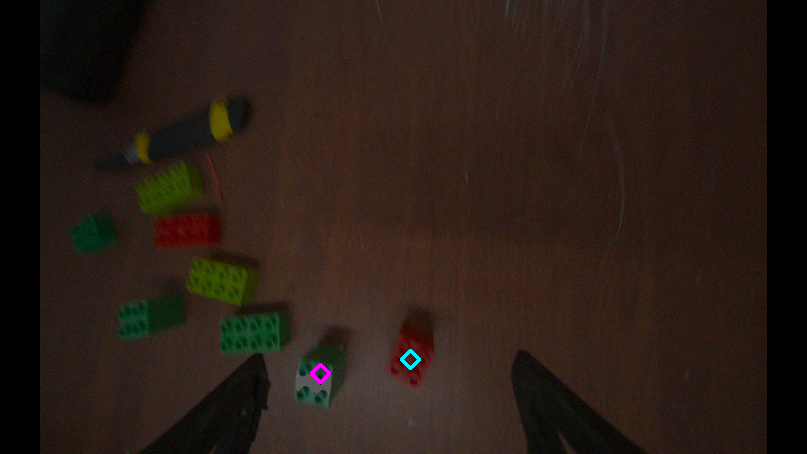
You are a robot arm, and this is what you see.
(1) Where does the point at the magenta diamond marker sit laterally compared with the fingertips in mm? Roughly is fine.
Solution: left by 61
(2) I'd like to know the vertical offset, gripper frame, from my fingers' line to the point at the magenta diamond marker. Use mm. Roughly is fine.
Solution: down by 116
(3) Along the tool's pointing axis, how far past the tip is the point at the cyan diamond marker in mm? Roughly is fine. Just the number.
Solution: 80
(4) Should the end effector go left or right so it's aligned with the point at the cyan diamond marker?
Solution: right
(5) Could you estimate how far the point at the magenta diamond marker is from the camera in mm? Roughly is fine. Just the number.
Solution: 216
